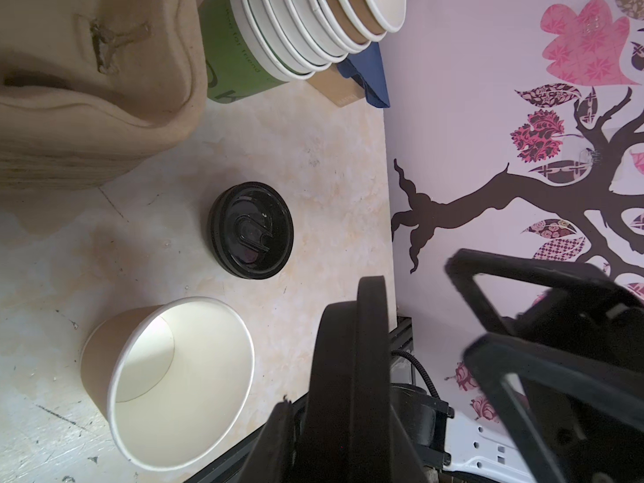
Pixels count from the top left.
What lateral offset do the fingertips have to make up to be aligned with the small lidless paper cup near (167,360)?
134 millimetres to the left.

How far apart sideways are the gripper tips and the black lid near (252,232), and in what direction?
78 millimetres to the left.

Tell me whether the jaws would still fall short of the small lidless paper cup near (167,360) once pushed 180 millimetres along their axis. Return a boolean.
False

